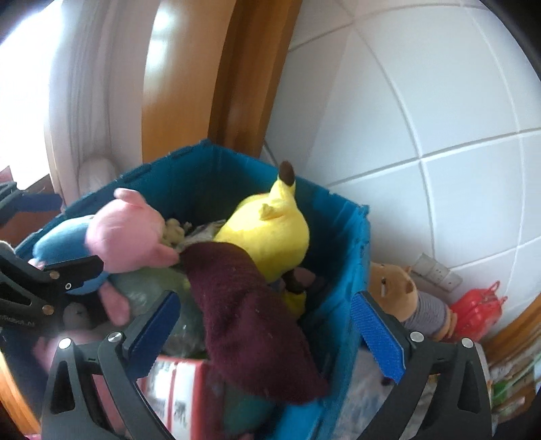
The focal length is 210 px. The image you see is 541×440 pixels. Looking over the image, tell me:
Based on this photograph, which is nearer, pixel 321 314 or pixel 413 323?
pixel 321 314

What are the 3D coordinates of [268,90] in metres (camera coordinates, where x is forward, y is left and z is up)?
(0.407, -0.005, 0.326)

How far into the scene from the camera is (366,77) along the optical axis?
374 mm

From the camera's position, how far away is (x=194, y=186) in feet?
1.481

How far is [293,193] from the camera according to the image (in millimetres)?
407

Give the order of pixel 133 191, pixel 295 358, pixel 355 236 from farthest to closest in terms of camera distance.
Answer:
pixel 355 236 → pixel 133 191 → pixel 295 358

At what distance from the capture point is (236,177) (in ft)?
1.540

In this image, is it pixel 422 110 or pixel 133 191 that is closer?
pixel 133 191

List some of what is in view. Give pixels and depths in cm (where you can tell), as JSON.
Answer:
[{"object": "red toy", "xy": [473, 311]}, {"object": "blue shirt", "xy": [63, 241]}, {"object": "white tiled wall", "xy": [423, 112], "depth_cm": 35.4}, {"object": "blue crate", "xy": [352, 237]}, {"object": "yellow plush", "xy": [271, 230], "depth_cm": 26.1}, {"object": "brown bear plush", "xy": [396, 288], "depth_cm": 43.8}]

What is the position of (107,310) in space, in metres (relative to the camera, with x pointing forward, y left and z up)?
(0.173, 0.181, -0.091)

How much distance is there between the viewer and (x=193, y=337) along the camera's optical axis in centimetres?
18.4

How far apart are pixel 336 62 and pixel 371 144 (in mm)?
241

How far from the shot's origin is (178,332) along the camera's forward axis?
0.179 metres

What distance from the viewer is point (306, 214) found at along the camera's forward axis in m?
0.452

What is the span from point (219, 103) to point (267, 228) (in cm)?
38.5

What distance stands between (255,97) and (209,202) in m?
0.292

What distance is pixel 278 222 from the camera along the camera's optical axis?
0.860 ft

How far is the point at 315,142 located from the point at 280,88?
0.599 ft
